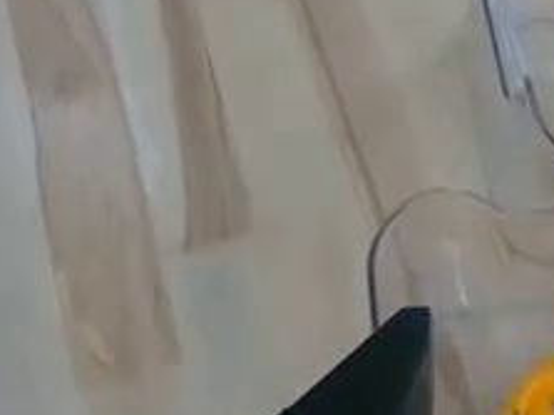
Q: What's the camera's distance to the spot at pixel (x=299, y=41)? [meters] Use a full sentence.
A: The depth at the spot at pixel (x=299, y=41) is 0.427 metres.
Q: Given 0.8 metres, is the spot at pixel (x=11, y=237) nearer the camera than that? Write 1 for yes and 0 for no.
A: 1
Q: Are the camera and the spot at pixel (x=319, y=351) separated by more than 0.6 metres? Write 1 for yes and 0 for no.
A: 0
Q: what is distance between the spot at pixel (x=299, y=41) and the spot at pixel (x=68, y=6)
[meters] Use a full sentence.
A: distance from the spot at pixel (x=299, y=41) to the spot at pixel (x=68, y=6) is roughly 0.115 metres
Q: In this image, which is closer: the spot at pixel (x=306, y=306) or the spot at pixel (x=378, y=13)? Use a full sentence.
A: Comparing the spot at pixel (x=306, y=306) and the spot at pixel (x=378, y=13), the smaller distance from the camera belongs to the spot at pixel (x=306, y=306).
